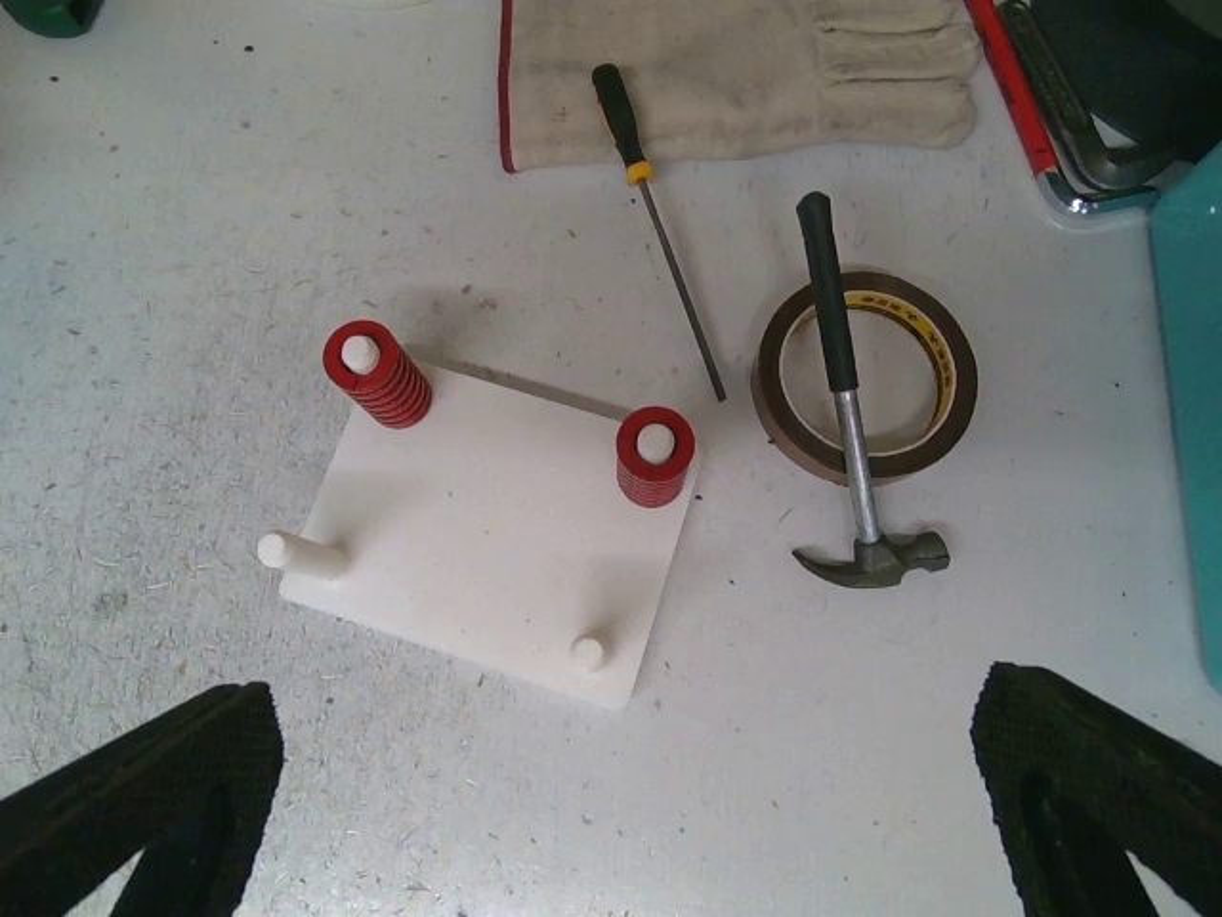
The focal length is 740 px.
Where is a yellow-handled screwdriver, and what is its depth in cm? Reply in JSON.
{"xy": [608, 85], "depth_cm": 36.1}
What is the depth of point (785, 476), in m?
0.34
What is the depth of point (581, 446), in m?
0.34
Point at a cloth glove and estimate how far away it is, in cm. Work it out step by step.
Pixel: (728, 77)
Opposite edges: (501, 85), (965, 85)
Span in the image = 965 - 501 = 464 px
Actual span ≈ 23.7 cm
Depth = focal length × actual span / span in the image = 740 × 23.7 / 464 = 37.8 cm
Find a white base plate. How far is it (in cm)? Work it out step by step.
Pixel: (493, 539)
Opposite edges: (330, 469), (663, 582)
Span in the image = √((663 - 330)² + (582 - 469)²) = 352 px
Actual span ≈ 15.8 cm
Depth = focal length × actual span / span in the image = 740 × 15.8 / 352 = 33.2 cm
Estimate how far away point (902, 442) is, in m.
0.34
